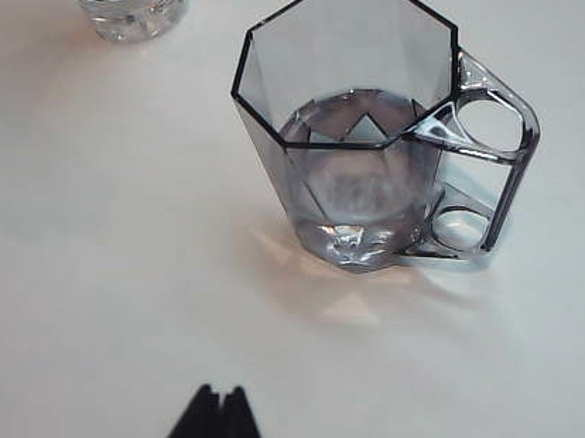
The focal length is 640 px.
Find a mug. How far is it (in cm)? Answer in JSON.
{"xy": [356, 81], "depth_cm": 27.4}
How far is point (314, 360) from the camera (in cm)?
26.6
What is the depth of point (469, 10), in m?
0.37
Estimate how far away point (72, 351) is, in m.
0.28
